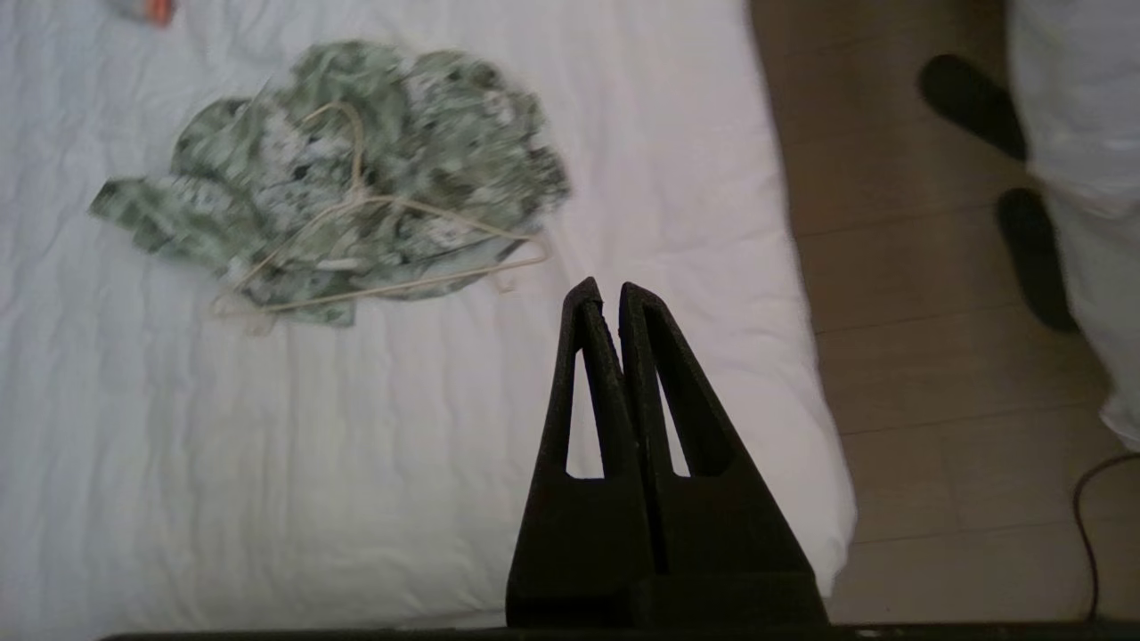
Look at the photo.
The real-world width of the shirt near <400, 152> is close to 25.9 centimetres.
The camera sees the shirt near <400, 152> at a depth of 62.6 centimetres.
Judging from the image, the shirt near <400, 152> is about 50.5 centimetres long.
